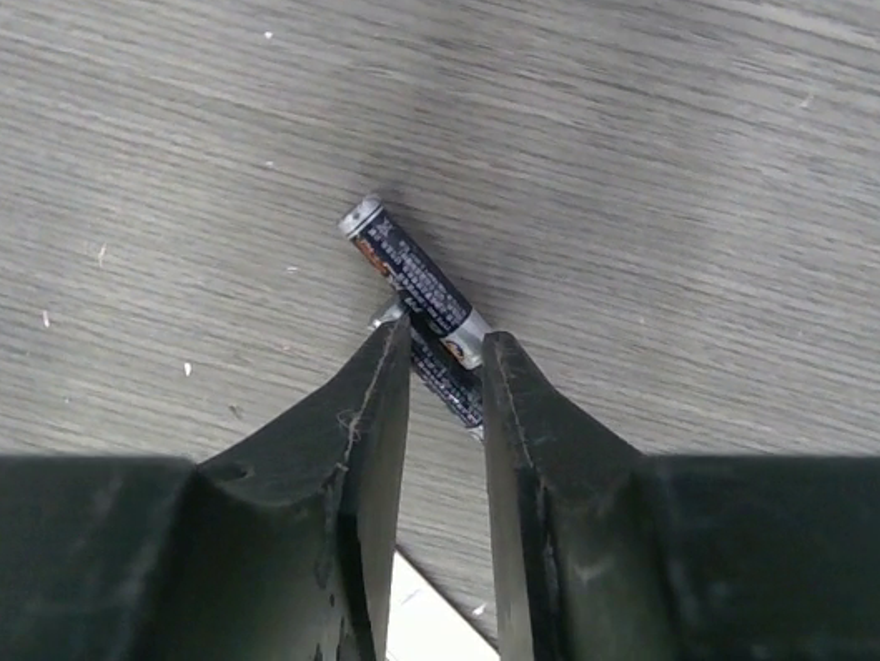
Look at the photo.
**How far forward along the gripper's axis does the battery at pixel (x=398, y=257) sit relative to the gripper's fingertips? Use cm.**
1.5

